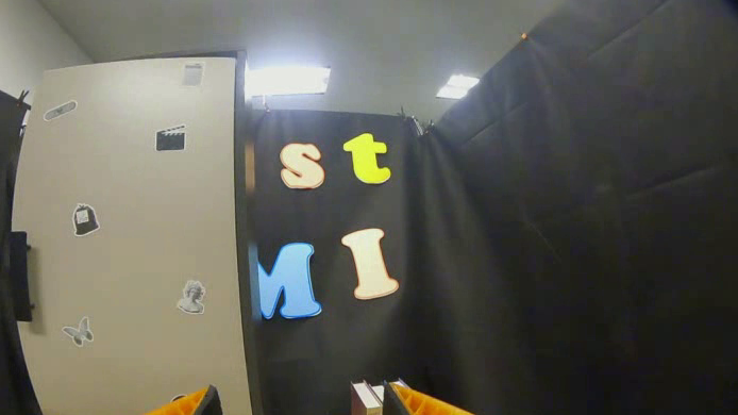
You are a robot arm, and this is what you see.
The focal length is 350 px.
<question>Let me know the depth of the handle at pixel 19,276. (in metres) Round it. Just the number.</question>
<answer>0.21</answer>
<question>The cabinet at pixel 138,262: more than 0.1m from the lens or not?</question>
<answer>Yes</answer>
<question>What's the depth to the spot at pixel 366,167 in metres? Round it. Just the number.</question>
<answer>1.20</answer>
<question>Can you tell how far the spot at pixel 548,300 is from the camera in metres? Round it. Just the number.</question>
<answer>0.79</answer>
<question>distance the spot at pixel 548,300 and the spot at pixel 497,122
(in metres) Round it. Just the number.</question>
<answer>0.62</answer>
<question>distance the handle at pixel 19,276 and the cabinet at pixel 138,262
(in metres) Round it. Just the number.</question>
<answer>0.16</answer>
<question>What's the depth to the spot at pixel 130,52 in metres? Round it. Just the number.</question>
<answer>2.10</answer>
